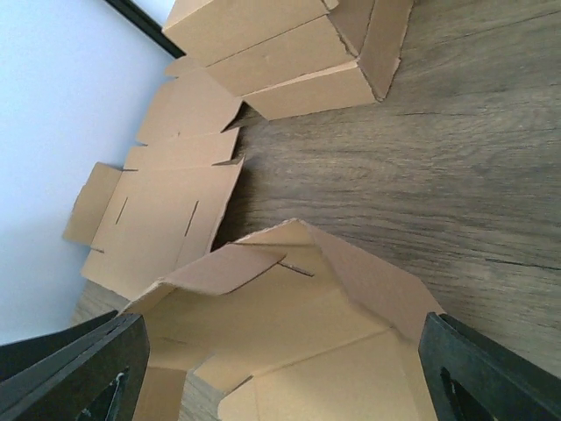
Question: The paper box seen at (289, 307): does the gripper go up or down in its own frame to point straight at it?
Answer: Down.

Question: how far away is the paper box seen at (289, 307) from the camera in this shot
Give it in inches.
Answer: 10 inches.

